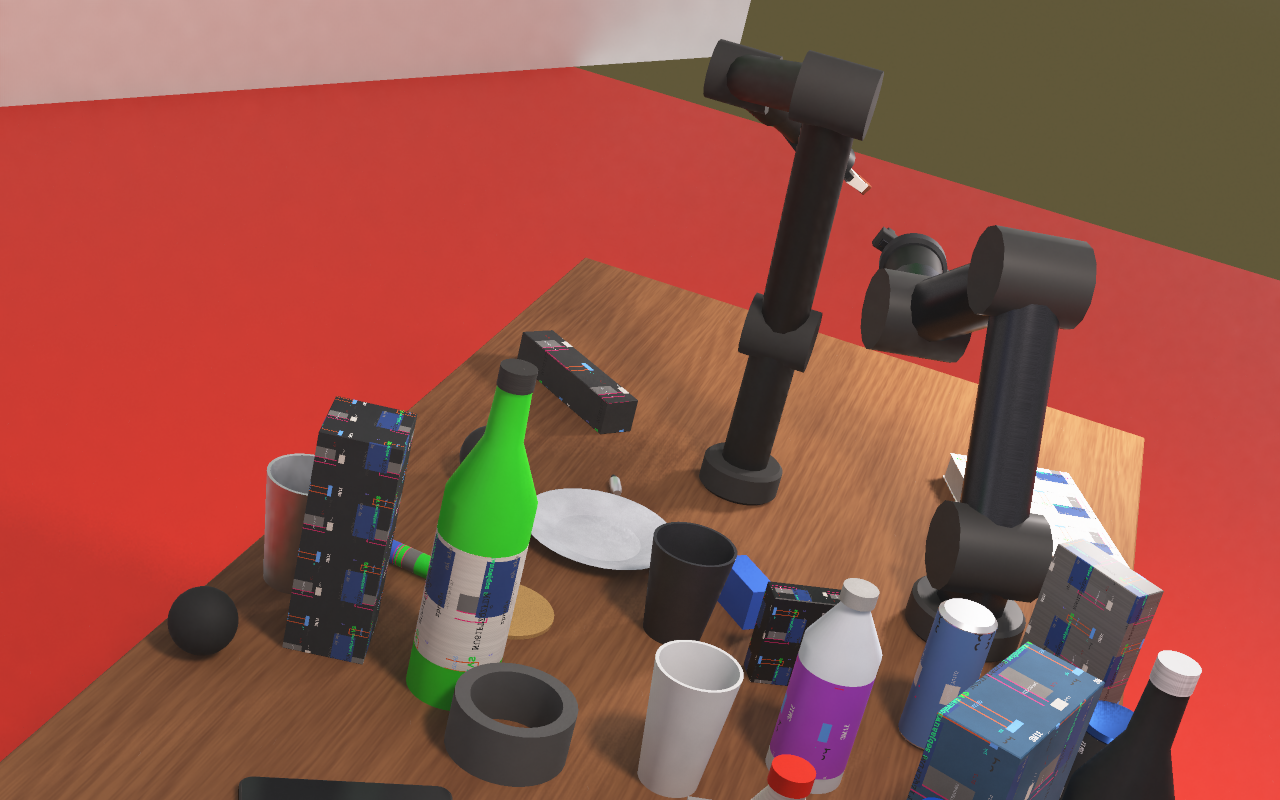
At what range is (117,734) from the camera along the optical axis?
4.453 feet

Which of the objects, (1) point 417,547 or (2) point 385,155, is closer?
(1) point 417,547

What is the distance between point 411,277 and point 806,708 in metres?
2.880

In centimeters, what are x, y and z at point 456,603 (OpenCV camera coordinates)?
(-14.8, 16.4, 143.9)

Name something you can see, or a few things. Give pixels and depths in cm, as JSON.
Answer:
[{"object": "ball", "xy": [203, 620], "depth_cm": 144.0}, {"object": "can", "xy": [947, 665], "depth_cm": 154.7}]

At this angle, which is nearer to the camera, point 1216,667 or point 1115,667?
point 1115,667

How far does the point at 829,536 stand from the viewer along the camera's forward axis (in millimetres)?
1922

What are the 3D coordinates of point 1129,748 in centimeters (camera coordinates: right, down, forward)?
(33.3, 23.7, 121.7)

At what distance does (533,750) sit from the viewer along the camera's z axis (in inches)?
55.01

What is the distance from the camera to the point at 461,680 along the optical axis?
1.439 m

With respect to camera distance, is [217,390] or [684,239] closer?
[217,390]

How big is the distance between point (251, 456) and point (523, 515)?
1.940 meters

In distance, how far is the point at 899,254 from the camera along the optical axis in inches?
79.63

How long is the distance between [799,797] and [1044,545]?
0.640m

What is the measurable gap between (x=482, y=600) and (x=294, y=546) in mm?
214

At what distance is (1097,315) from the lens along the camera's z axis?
201.61 inches

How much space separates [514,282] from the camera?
14.203 ft

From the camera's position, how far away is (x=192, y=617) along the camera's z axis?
4.724ft
